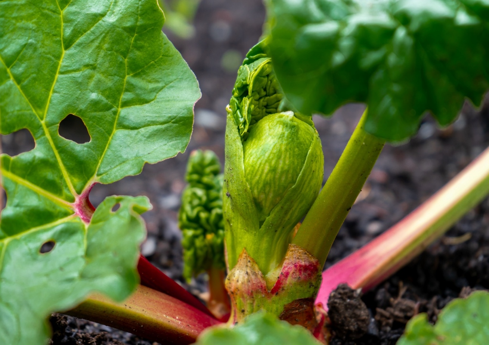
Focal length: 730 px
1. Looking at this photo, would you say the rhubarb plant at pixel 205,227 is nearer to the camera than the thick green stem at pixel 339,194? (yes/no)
no
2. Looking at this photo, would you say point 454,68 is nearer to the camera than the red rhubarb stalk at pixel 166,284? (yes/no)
yes
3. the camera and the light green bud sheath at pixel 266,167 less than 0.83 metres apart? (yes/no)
yes
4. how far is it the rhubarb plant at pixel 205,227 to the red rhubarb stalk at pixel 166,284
6.1 centimetres
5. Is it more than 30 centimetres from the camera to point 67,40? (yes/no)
yes
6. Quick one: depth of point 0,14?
37.8 centimetres
